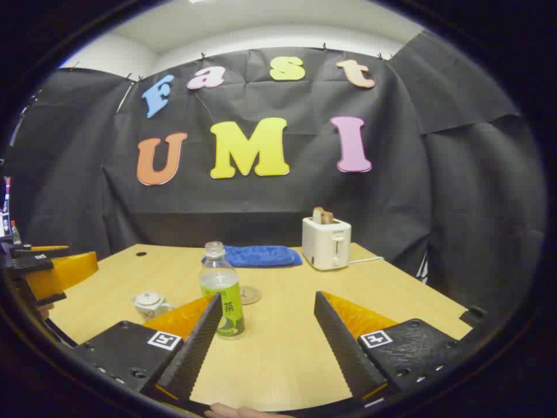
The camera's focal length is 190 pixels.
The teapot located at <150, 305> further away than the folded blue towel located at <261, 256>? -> Nope.
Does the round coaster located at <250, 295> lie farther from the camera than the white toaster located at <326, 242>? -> Nope.
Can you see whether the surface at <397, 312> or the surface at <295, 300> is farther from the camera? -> The surface at <295, 300>.
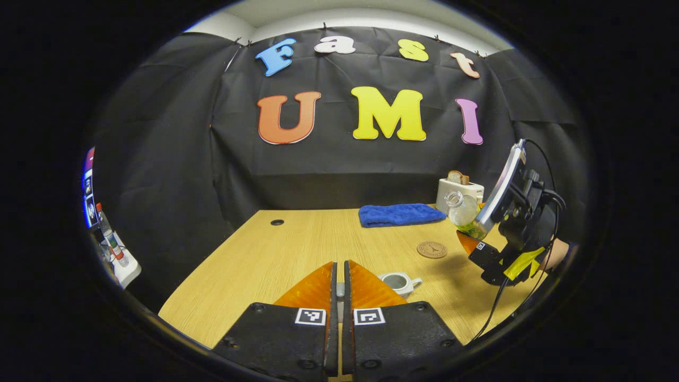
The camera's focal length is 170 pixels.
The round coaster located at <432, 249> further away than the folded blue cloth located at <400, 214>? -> Nope.
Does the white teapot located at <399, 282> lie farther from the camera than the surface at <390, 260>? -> Nope.
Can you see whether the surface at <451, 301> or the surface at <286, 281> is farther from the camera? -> The surface at <286, 281>.
